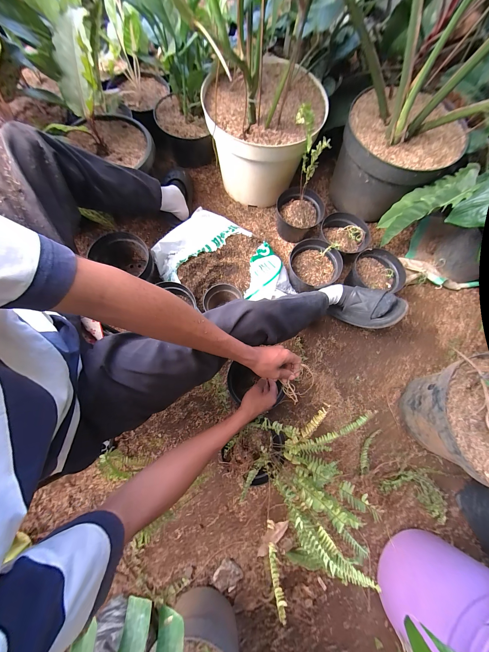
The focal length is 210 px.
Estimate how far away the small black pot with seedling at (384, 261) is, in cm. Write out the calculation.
Edges: (345, 278), (406, 278)
Real span ≈ 22.5 cm
Span in the image = 406 - 345 = 61 px
Depth = focal length × real span / span in the image = 210 × 22.5 / 61 = 77.5 cm
